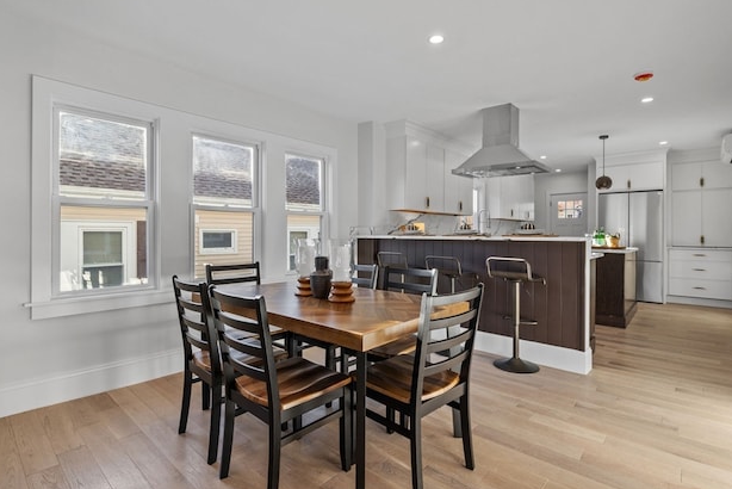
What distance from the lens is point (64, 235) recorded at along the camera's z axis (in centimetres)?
278

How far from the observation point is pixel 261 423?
2356 millimetres

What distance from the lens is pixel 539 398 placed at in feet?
8.83

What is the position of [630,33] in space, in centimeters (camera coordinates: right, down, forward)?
(184, -147, 267)

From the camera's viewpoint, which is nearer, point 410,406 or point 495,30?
point 410,406

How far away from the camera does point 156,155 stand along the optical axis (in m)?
3.18

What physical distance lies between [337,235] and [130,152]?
2.34 m

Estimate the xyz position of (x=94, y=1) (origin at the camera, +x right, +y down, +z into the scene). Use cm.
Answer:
(-166, -148, 235)

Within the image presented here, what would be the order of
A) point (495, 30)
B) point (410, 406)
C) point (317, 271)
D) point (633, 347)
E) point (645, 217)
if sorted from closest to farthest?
1. point (410, 406)
2. point (317, 271)
3. point (495, 30)
4. point (633, 347)
5. point (645, 217)

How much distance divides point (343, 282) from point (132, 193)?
6.94ft

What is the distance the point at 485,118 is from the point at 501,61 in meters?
1.30

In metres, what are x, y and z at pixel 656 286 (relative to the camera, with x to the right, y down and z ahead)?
(4.74, 0.69, 6.29)

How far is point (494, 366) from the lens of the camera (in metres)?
3.32

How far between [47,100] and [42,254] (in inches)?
40.9

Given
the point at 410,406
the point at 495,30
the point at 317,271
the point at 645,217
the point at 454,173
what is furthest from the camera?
the point at 645,217

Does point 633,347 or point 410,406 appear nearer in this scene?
point 410,406

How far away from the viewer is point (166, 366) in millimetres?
3196

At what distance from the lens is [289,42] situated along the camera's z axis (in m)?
2.86

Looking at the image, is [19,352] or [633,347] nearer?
[19,352]

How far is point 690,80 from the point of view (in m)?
3.45

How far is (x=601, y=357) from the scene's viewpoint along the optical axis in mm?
3584

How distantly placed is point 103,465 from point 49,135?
7.02ft

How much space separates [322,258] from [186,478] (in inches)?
48.9
